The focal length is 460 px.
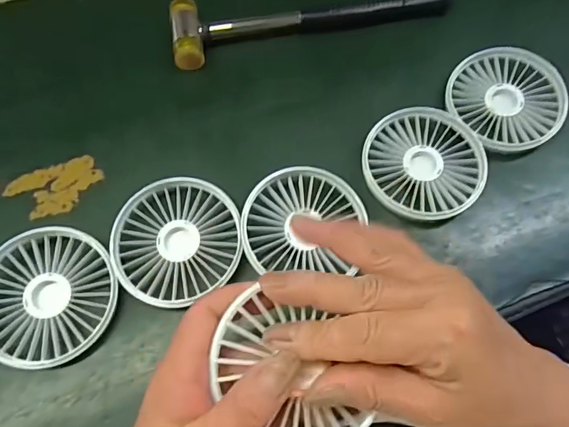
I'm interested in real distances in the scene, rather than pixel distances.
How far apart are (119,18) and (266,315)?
0.323 meters

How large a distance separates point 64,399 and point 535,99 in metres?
0.397

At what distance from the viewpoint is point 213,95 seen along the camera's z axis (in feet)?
1.252

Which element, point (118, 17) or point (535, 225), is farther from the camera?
point (118, 17)

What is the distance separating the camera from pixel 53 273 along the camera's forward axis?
0.311m

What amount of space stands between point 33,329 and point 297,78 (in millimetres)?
270

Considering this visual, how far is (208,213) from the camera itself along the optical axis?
32.7cm

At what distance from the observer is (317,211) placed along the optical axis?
0.326m

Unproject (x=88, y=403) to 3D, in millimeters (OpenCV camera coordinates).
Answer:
(-122, 118, 290)

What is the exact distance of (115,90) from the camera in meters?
0.390

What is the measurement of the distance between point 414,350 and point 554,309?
2.212 ft

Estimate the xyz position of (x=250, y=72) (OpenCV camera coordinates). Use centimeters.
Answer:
(-2.8, -12.0, 38.5)

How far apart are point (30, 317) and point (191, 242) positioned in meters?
0.112

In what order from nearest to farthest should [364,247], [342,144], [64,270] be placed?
[364,247] → [64,270] → [342,144]

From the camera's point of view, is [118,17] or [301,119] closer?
[301,119]

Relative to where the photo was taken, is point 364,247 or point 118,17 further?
point 118,17

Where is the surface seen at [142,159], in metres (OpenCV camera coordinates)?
(-0.110, -0.042, 0.356)

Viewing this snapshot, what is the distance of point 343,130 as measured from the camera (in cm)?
35.8

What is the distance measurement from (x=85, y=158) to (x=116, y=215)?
6.4cm

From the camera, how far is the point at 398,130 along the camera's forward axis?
348 mm

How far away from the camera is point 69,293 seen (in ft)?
1.017

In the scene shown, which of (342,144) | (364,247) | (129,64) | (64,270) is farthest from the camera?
(129,64)

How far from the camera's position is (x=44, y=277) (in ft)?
1.015
